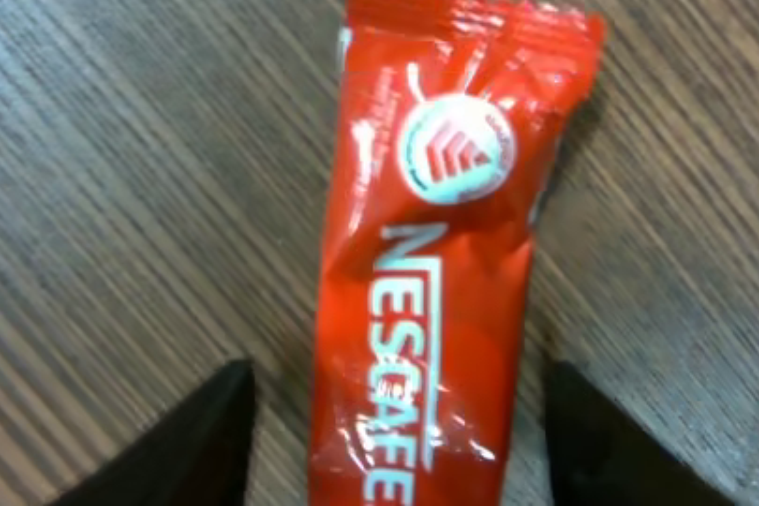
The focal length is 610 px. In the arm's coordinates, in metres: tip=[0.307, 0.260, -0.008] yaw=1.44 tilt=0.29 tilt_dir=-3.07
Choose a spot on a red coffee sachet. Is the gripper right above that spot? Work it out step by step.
Red coffee sachet: at (443, 263)
Spot straight below the gripper: (397, 389)
Error right in the image ~ 0.007 m
Error up in the image ~ 0.026 m
Image right, in the arm's axes = (cos(yaw), sin(yaw)) = (cos(1.44), sin(1.44)) = (0.130, 0.991)
Image up, in the arm's axes = (-sin(yaw), cos(yaw)) = (-0.991, 0.130)
Move = error right * image right + error up * image up = 0.007 * (0.130, 0.991) + 0.026 * (-0.991, 0.130) = (-0.025, 0.010) m
New position = tip + move = (0.307, 0.260) + (-0.025, 0.010) = (0.282, 0.270) m
Distance to move = sqrt((-0.025)**2 + 0.010**2) = 0.027 m
Lined up (within 0.02 m)? 0.027 >= 0.02, so no
